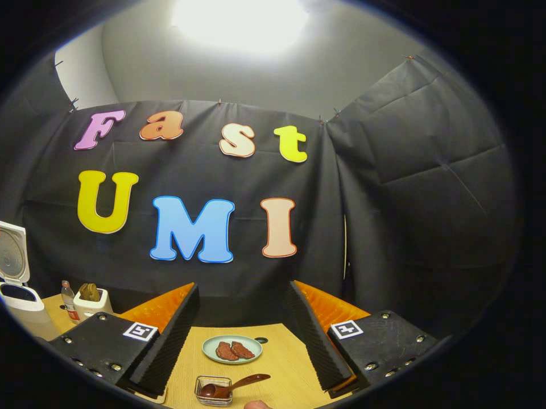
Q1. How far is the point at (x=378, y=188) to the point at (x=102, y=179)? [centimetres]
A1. approx. 127.2 centimeters

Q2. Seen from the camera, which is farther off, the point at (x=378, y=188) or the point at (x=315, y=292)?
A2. the point at (x=378, y=188)

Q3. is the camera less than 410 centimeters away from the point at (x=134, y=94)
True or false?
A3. true

